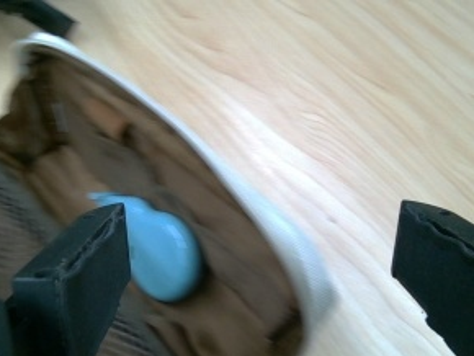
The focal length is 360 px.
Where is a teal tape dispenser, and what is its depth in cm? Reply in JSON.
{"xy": [164, 245], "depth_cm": 18.5}
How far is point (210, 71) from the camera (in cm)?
30.9
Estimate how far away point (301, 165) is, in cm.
26.6
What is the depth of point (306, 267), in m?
0.126
